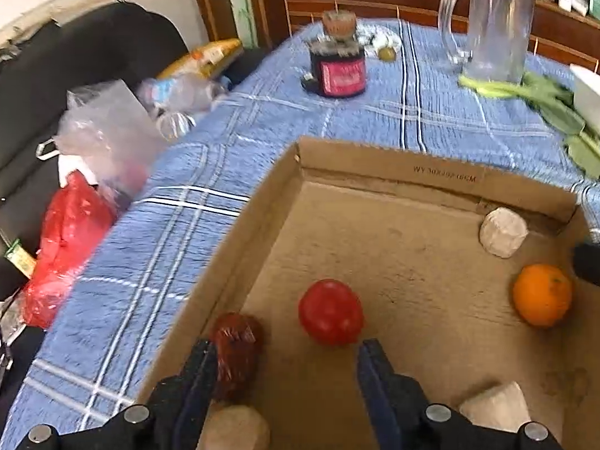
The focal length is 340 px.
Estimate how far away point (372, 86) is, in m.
0.339
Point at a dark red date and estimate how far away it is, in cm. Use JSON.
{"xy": [237, 355], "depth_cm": 15.1}
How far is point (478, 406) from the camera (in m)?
0.117
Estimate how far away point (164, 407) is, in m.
0.077
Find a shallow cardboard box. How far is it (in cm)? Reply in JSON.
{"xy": [401, 168], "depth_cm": 20.9}
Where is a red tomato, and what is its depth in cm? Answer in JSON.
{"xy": [330, 312], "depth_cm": 15.4}
